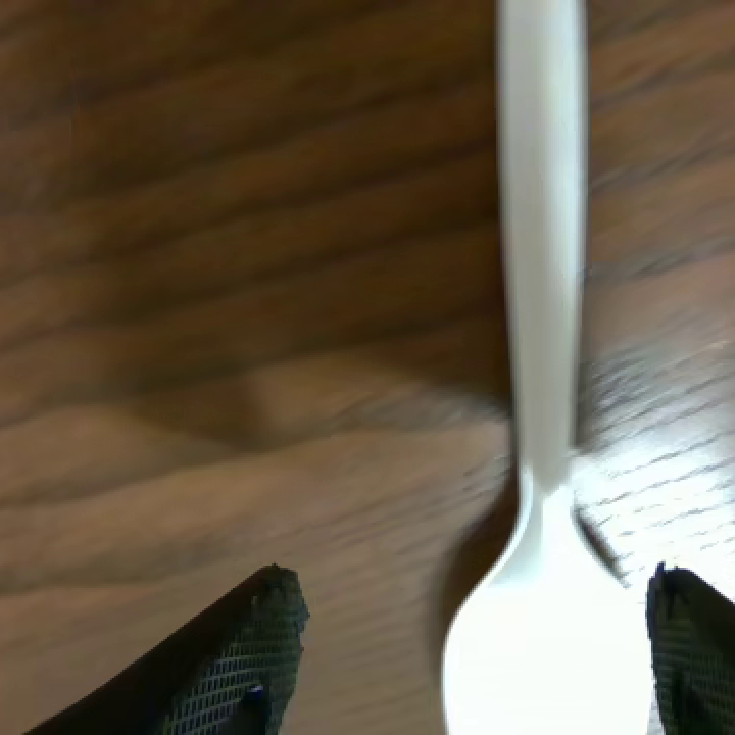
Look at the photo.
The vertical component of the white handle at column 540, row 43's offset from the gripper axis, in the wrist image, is 7.2 cm up.
